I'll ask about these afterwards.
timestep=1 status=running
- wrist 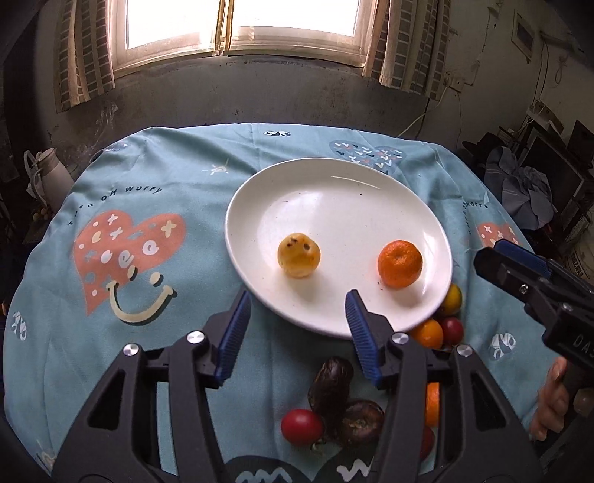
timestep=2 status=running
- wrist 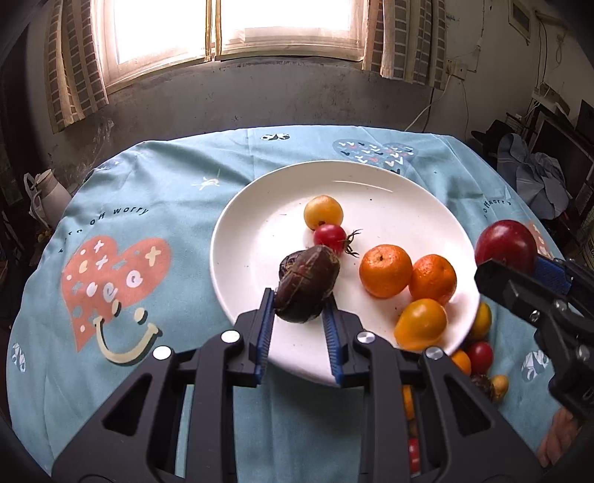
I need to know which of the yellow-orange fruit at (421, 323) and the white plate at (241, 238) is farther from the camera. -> white plate
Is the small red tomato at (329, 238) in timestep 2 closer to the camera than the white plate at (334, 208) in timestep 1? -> yes
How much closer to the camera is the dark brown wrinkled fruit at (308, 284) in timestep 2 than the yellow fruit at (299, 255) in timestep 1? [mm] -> 98
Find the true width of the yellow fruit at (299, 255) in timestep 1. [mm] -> 40
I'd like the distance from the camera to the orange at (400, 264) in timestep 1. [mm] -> 205
